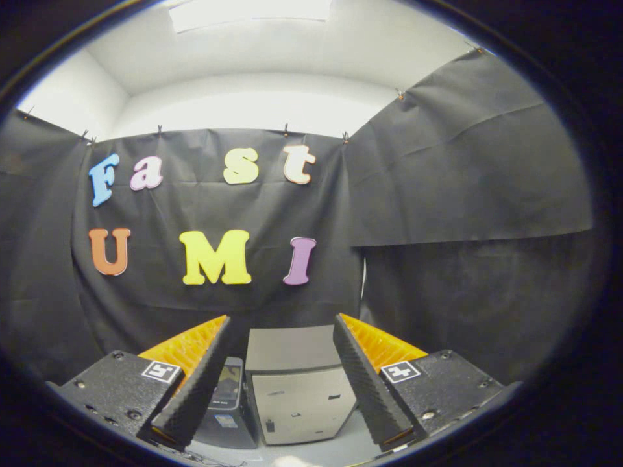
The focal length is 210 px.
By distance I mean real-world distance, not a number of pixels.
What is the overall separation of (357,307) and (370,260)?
10.85 inches

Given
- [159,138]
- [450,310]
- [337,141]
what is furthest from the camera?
[337,141]

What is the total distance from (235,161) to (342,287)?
845 millimetres

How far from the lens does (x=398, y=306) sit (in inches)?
33.97

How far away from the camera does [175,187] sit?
76.8 centimetres

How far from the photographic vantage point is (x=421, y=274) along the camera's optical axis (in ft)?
2.597

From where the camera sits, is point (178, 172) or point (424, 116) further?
point (178, 172)

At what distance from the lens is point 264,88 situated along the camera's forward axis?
94.6cm

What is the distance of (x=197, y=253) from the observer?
0.776 meters

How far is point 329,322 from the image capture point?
93.7 cm

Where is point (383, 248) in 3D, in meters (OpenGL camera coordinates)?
(0.343, -0.081, -0.954)

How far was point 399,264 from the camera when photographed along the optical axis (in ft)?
2.958

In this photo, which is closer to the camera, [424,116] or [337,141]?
[424,116]

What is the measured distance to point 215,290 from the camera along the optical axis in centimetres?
79.2

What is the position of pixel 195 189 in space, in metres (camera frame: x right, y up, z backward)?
(-0.506, 0.229, -0.797)

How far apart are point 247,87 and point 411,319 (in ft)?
5.502

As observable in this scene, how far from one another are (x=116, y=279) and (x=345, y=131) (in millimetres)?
1497
